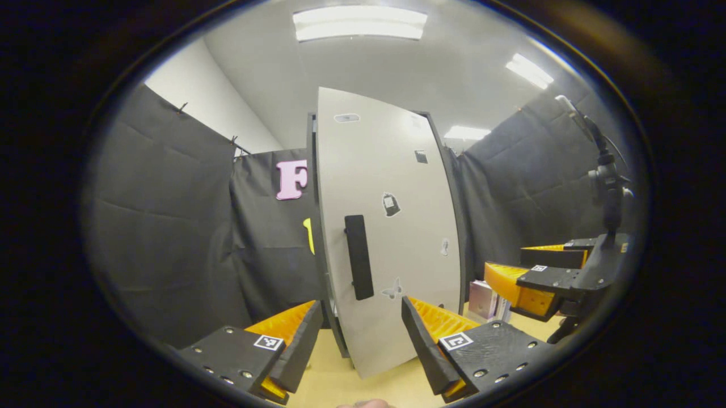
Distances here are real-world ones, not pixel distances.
Question: How far off is the spot at (450,127) from the spot at (236,182)? Answer in a sentence.
Answer: It comes to 3.07 m.

Question: What's the camera depth reading for the spot at (240,111)? Tell me briefly.
Answer: Estimated at 1.62 m.

Question: Which sits further from the lens, the spot at (450,127) or the spot at (240,190)? Answer in a sentence.
Answer: My answer is the spot at (450,127).

Question: Is it the spot at (469,259) or the spot at (436,92) that's closer to the camera? Answer in a sentence.
Answer: The spot at (469,259) is the nearer one.

Question: Between the spot at (247,165) and the spot at (240,190), how far is it? Answer in a sentence.
Answer: I get 0.26 m.

